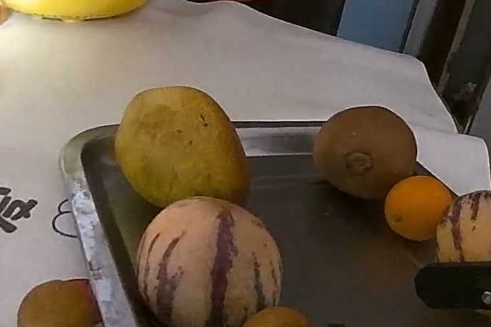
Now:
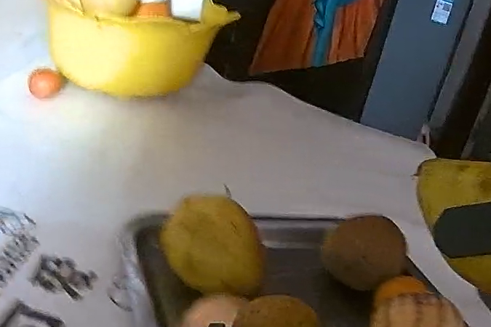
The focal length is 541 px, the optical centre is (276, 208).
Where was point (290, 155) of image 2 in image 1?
[264, 65]
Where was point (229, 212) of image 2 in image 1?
[195, 102]
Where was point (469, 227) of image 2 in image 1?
moved
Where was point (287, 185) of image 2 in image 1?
[263, 94]
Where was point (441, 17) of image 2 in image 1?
out of view
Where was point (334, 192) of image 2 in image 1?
[318, 99]
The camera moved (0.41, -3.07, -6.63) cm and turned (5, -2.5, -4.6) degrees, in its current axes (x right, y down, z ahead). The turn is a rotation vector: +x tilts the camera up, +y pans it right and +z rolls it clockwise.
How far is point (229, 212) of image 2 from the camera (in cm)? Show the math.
Match in image 1: (195, 102)
Lens distortion: small
Without the rotation = (195, 102) rotated by (-5, 2.5, 4.6) degrees = (227, 146)
Shift in y = 146 - 212 = -66 px
Pixels from centre = 146 - 208 = -62 px
Depth = (focal length · move down - pixels from centre · move ahead) / shift = (541 · (-3.07) - (-62) · (-6.63)) / (-66) = (-1660.87 - 411.06) / (-66) = -2071.93 / (-66) = 31.4 cm
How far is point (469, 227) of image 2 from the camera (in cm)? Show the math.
Match in image 1: it moved, so can't triangulate
Depth ≈ 18.3 cm
